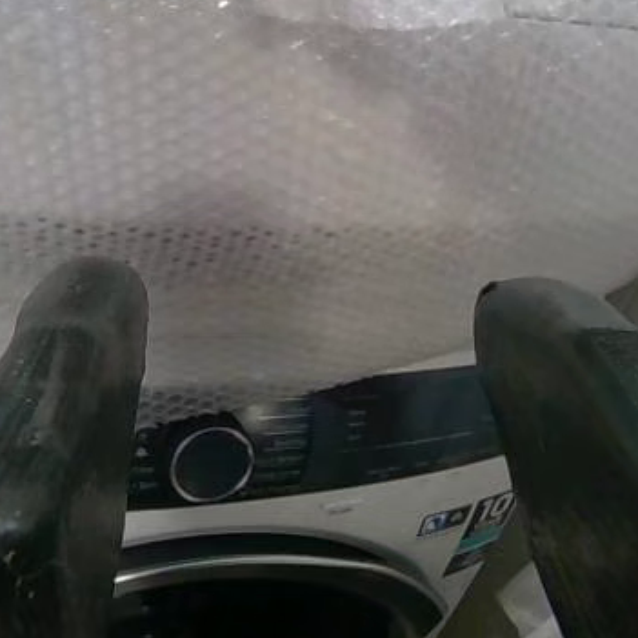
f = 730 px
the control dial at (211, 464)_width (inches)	2
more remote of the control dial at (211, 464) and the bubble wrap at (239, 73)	control dial
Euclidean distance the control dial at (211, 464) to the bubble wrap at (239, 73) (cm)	25
